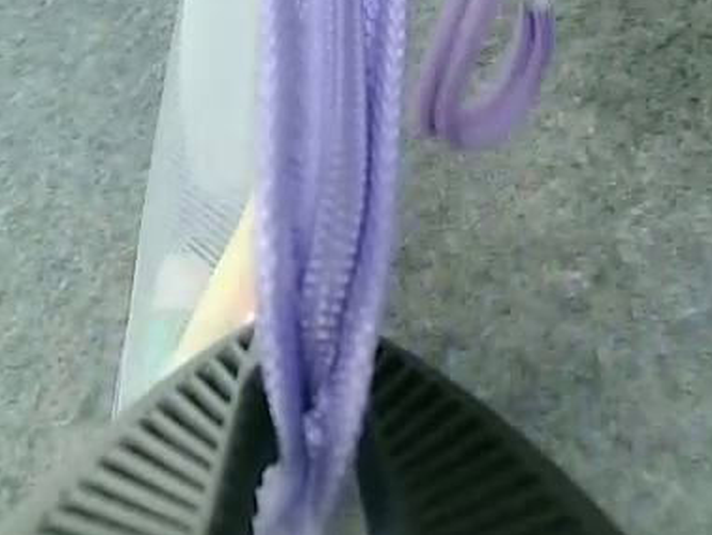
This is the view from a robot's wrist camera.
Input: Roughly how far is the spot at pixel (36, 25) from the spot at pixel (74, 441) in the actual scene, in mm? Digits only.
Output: 246
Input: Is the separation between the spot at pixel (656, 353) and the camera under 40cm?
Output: Yep
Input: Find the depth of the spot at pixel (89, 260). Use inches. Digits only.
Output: 13.4
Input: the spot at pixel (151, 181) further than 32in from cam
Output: Nope
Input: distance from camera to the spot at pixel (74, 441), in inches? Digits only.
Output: 11.8
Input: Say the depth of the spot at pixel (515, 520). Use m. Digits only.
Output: 0.090
